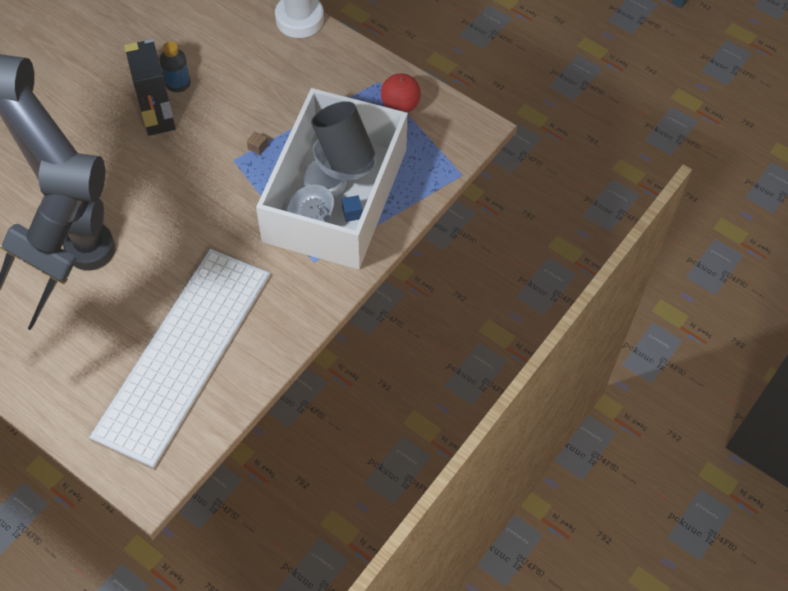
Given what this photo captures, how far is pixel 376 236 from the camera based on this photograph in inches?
89.02

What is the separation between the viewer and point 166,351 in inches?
83.14

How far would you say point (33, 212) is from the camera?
2281 mm

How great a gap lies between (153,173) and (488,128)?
0.691 m

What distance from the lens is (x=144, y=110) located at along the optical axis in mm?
2307

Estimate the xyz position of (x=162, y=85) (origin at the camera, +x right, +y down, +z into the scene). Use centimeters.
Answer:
(-45.2, -41.0, 226.3)

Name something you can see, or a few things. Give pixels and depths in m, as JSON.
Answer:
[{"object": "box", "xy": [149, 87], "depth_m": 2.257}, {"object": "mug", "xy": [343, 137], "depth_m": 2.166}]

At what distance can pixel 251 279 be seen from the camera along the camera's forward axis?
2190 millimetres

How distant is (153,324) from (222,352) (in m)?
0.149

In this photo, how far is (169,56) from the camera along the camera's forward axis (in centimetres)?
235.5

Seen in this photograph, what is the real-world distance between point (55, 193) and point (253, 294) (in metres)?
0.516

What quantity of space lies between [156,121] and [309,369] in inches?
36.70

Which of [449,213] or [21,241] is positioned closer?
[21,241]

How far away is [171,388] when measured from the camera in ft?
6.808

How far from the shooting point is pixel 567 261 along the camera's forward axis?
3228 mm

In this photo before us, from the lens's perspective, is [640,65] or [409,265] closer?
[409,265]

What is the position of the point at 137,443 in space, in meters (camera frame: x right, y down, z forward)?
(-0.449, 0.259, 2.025)

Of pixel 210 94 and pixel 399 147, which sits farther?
pixel 210 94
